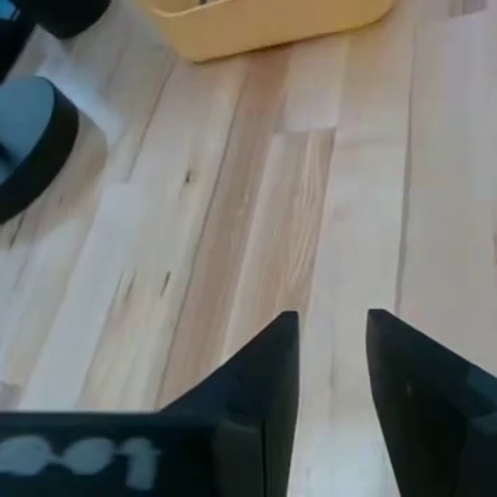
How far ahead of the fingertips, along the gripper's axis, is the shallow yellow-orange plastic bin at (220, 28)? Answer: ~10.3 in
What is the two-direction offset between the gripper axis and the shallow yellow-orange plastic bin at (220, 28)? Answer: left: 2.6 in; up: 3.9 in
